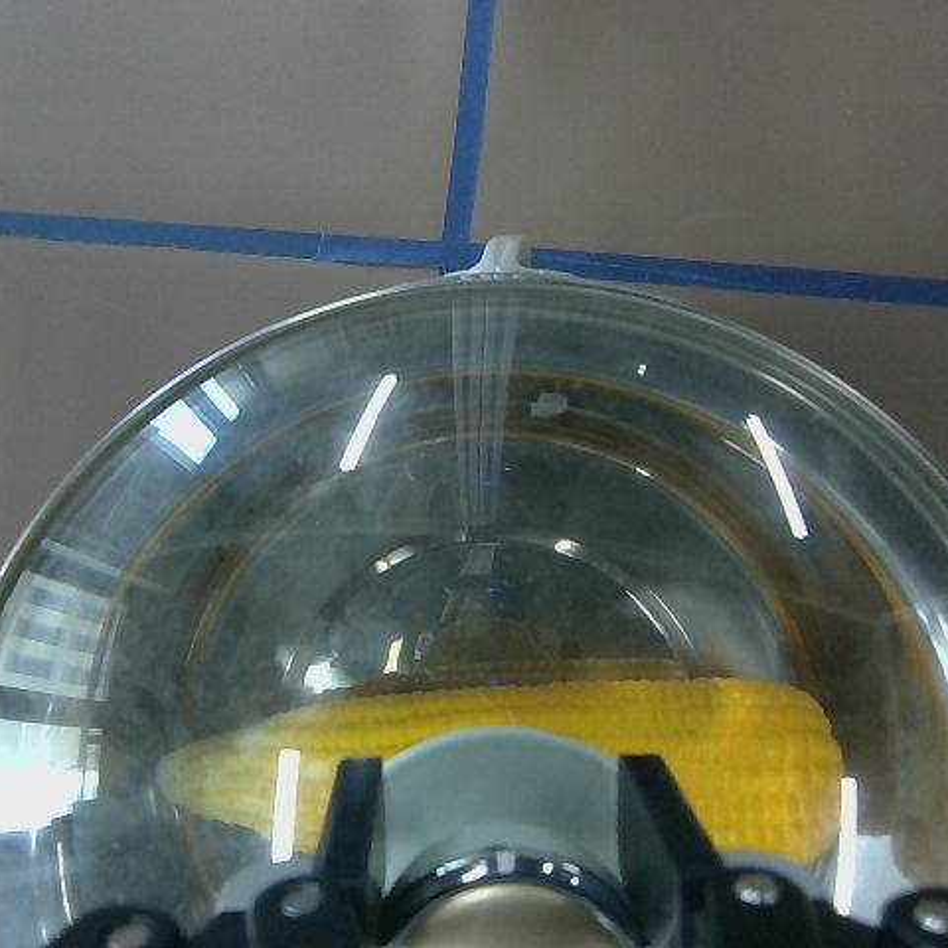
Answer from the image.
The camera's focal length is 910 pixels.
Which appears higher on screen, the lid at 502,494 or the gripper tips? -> The lid at 502,494
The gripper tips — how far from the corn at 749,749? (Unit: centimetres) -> Around 9.2 cm
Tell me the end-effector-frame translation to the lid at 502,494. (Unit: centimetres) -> Right by 0.9 cm; up by 4.2 cm; forward by 11.6 cm
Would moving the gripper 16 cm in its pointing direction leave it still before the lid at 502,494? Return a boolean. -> False
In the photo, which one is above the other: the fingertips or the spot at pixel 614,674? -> The spot at pixel 614,674
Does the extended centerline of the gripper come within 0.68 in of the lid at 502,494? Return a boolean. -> False
